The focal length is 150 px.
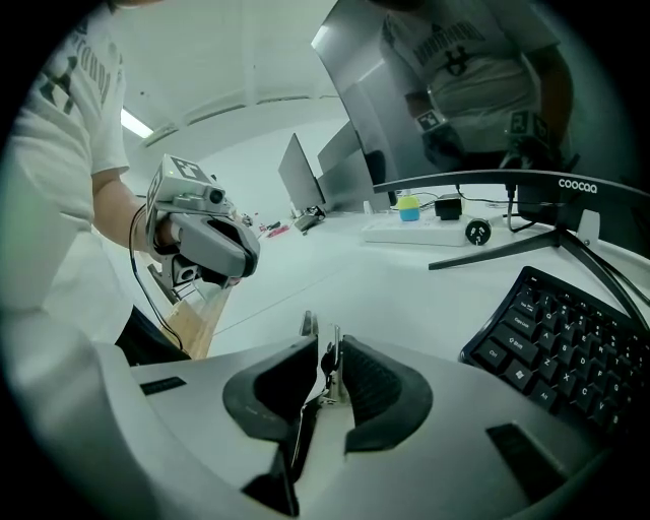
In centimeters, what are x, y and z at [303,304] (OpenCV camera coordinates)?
(-4.0, 6.9, 23.5)

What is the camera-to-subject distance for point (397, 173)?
22.8 centimetres

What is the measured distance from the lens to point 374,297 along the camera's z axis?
0.641ft

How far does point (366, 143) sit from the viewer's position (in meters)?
0.242

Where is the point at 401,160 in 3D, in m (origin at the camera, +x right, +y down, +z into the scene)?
(0.118, -0.161, 0.207)

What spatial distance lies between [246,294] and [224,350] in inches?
6.82

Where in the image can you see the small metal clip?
(330,367)

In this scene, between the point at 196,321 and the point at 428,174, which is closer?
the point at 428,174

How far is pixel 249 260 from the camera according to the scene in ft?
0.431

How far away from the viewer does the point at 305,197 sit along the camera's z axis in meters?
0.918

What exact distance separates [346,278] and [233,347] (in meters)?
0.211

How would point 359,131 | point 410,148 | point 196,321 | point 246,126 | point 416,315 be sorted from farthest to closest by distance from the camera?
point 246,126, point 196,321, point 359,131, point 410,148, point 416,315

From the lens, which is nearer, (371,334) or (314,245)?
(371,334)

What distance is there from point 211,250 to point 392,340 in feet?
0.617

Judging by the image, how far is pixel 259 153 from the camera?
2.558 metres

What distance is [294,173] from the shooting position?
0.851 meters

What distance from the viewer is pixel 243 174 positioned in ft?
8.324

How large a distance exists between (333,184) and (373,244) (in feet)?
1.985
